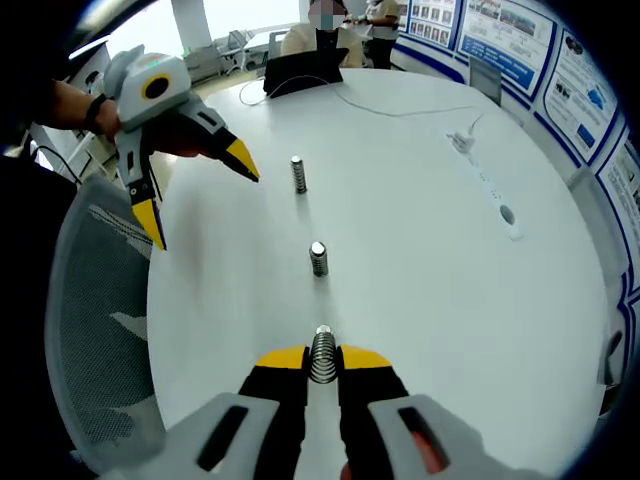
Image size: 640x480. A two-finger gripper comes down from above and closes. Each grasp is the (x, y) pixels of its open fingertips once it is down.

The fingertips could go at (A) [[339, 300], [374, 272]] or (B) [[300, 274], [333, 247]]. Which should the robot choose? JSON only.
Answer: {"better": "B", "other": "misses"}

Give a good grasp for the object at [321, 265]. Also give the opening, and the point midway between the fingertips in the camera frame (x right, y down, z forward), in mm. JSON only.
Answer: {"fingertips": [[300, 265], [337, 260]], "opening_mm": 37, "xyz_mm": [-5, 15, 207]}

